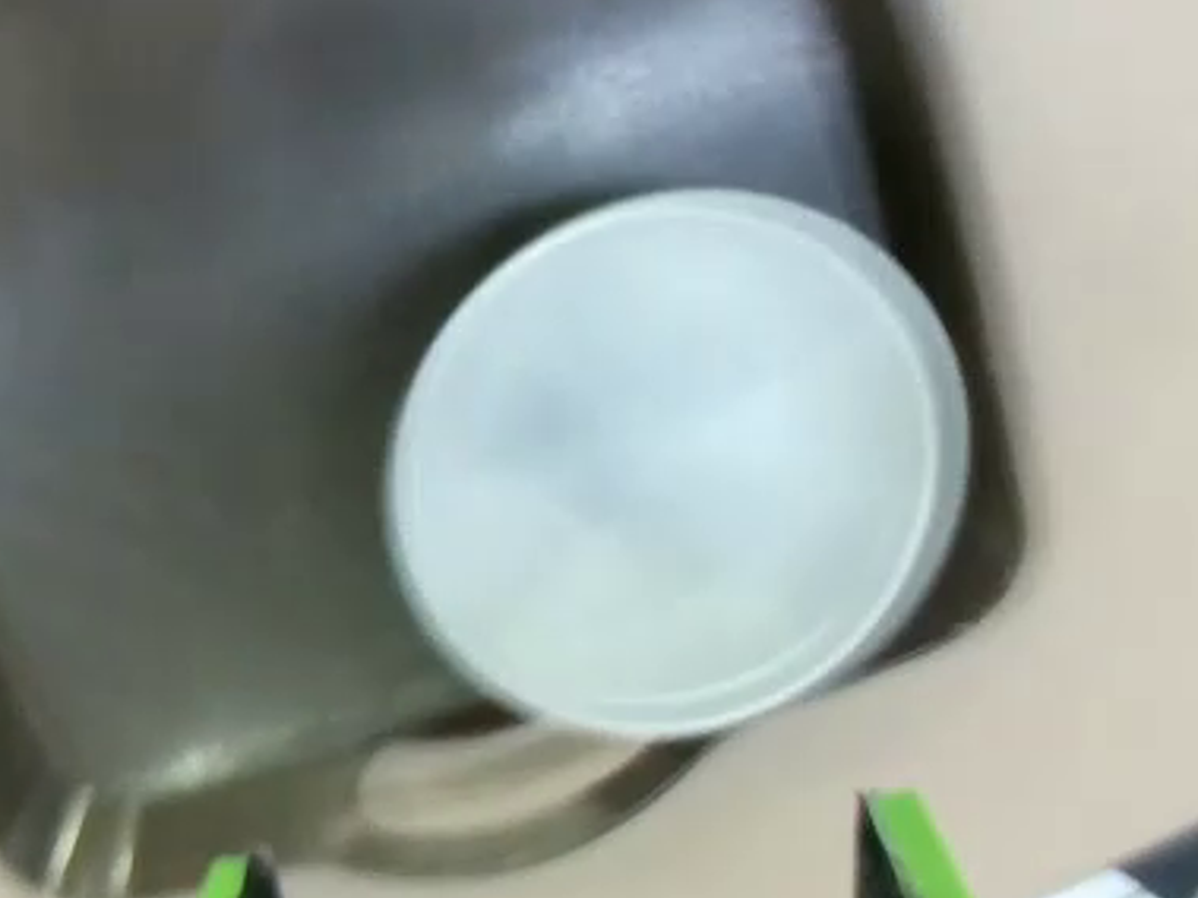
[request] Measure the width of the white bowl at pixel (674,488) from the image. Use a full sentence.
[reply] Side to side, the width of the white bowl at pixel (674,488) is about 6 in.
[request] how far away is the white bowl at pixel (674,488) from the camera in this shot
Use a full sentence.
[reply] From the viewpoint of this photo, the white bowl at pixel (674,488) is 11 in away.
